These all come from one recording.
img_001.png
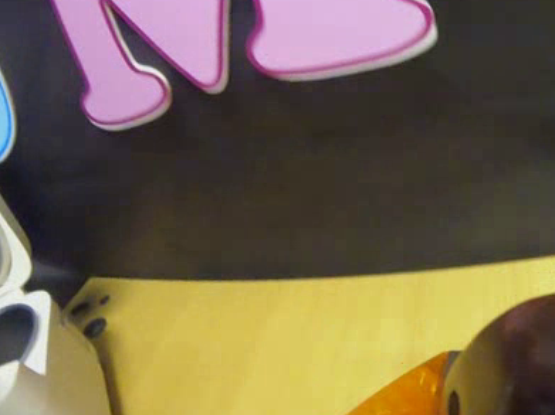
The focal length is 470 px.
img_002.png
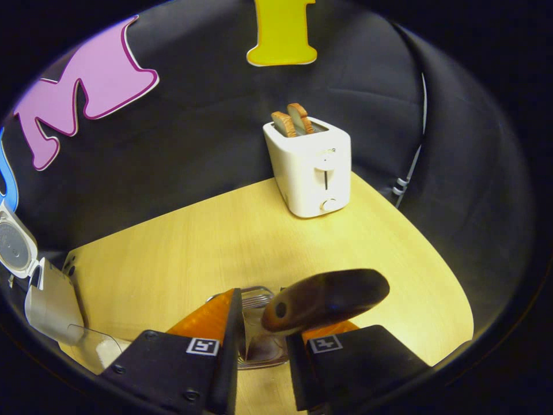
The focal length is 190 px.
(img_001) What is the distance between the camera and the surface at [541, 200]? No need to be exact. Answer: Approx. 443 mm.
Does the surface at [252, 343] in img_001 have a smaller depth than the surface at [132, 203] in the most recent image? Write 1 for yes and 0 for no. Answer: 0
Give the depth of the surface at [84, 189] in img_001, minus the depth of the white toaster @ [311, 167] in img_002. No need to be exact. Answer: 313 mm.
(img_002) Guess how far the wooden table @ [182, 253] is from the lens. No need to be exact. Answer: Approx. 347 mm.
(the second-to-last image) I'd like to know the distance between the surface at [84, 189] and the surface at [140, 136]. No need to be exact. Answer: Approx. 166 mm.
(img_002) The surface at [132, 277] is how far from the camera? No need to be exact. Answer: Approx. 304 mm.
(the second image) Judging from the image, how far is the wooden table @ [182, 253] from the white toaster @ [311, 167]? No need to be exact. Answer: Approx. 320 mm.
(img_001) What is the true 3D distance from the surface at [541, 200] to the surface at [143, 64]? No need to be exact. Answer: Approx. 450 mm.
